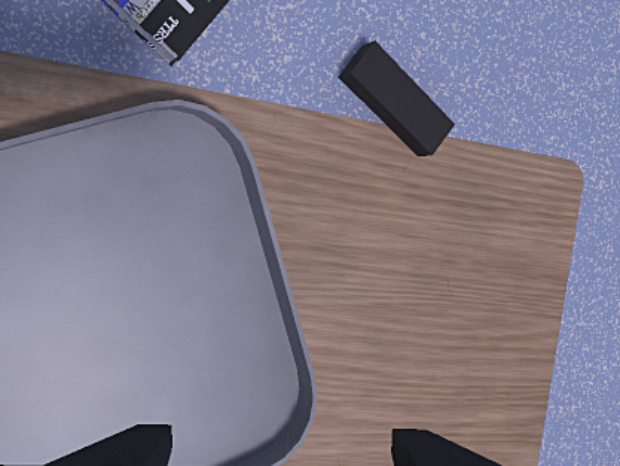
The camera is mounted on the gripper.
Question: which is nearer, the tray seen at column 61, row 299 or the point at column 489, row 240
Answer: The tray seen at column 61, row 299 is closer.

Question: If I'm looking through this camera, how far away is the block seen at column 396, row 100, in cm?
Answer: Roughly 41.7 cm.

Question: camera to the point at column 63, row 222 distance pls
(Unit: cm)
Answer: The depth is 36.1 cm.

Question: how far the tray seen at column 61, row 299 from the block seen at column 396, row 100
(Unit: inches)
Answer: It comes to 8.6 in.

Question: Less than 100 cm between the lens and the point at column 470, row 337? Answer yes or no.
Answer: Yes.

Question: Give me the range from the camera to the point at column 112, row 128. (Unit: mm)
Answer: Approximately 368 mm.

